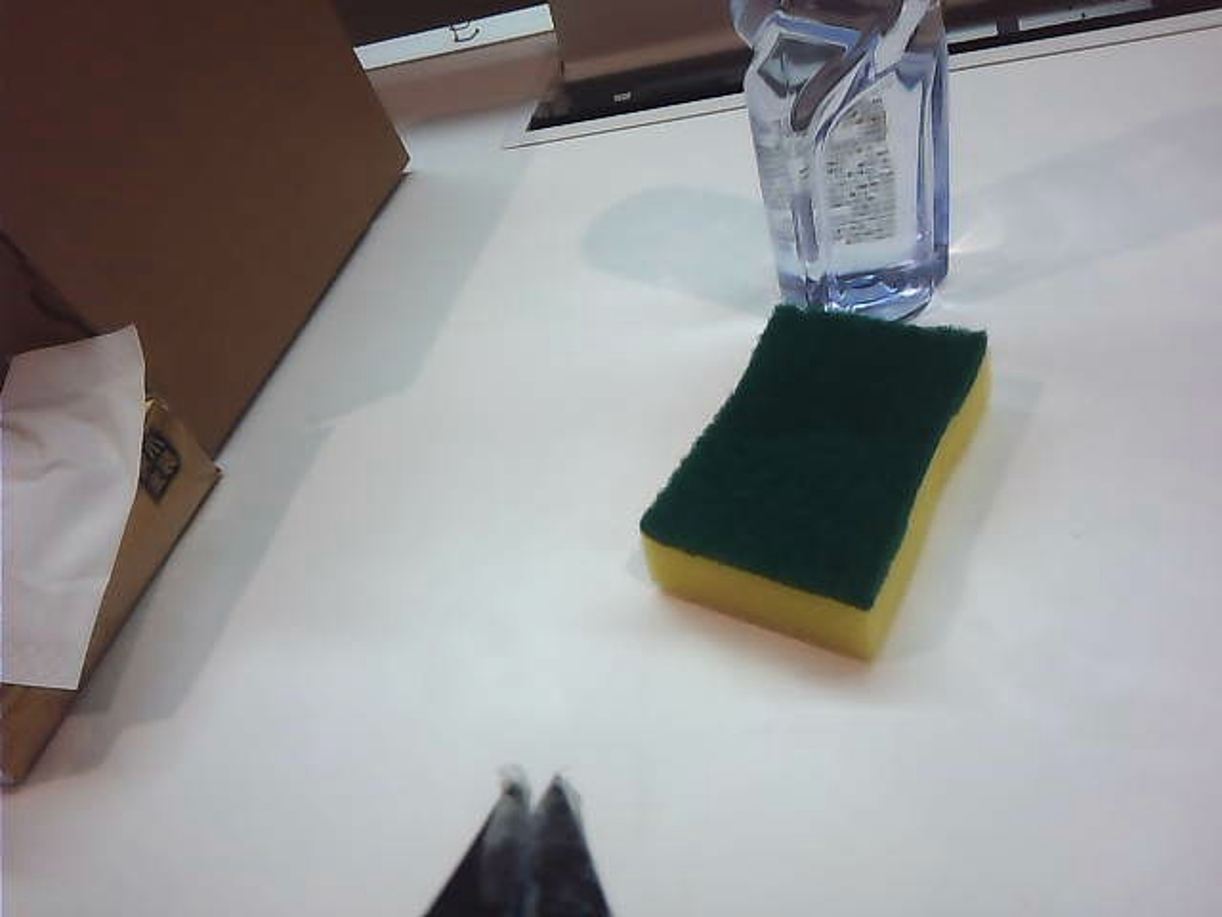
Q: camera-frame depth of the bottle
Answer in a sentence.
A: The bottle lies at roughly 268 mm from the camera.
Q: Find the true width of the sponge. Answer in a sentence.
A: The sponge has a width of 70 mm.
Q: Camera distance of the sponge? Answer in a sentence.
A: From the lens, the sponge is about 246 mm away.
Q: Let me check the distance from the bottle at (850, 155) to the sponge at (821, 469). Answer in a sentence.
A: The distance from the bottle to the sponge is 99 mm.
